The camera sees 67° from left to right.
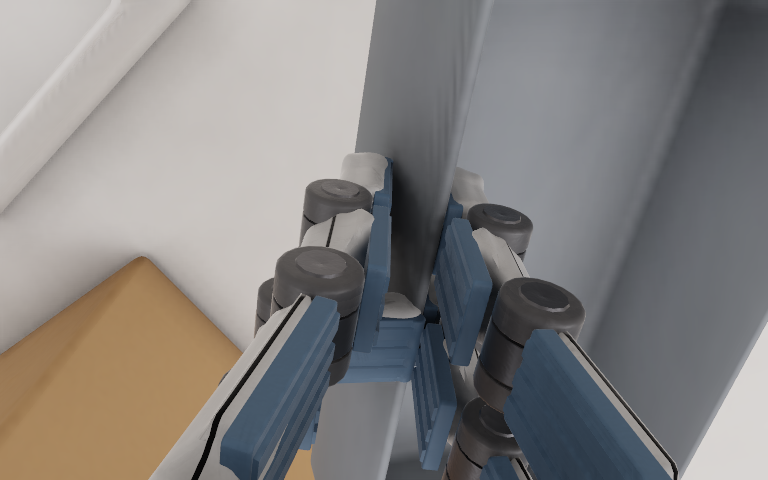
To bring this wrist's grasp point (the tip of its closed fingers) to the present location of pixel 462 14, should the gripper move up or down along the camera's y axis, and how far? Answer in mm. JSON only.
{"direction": "up", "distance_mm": 54}

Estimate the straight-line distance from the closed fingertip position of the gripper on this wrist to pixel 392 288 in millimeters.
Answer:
8

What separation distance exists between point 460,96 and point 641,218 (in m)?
0.152

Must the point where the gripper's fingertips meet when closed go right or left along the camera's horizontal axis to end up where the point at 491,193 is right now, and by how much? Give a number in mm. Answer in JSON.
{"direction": "right", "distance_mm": 36}

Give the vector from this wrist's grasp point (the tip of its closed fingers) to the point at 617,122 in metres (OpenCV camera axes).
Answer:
(0.084, -0.052, 0.068)

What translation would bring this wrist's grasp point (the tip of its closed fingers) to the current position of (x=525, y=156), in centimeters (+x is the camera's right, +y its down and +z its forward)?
(4.8, -3.9, 6.2)

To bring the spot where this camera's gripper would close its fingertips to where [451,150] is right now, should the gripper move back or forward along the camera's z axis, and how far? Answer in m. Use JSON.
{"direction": "back", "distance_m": 0.025}

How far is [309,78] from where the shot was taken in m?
0.425

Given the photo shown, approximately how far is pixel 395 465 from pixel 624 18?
0.673ft

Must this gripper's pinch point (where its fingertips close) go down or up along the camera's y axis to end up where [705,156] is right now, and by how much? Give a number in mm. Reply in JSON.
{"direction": "up", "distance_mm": 38}

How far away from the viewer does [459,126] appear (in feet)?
0.396

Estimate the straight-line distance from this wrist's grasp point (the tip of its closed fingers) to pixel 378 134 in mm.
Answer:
42

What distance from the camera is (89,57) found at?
0.303 metres

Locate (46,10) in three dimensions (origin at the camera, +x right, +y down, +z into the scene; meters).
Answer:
(-0.235, -0.160, 0.400)

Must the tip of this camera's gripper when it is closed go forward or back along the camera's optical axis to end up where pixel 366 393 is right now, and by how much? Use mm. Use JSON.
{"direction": "forward", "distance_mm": 27}

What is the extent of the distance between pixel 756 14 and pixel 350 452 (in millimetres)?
199

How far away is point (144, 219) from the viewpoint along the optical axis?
0.475 meters

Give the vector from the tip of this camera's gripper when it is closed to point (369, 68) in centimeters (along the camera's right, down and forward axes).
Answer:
(-0.8, -5.9, 2.4)

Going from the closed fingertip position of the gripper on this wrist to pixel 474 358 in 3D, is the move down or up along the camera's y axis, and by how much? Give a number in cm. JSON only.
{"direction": "down", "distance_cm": 1.9}

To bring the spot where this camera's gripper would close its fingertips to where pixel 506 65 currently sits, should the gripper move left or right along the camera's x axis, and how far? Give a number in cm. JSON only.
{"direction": "right", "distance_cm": 3.7}
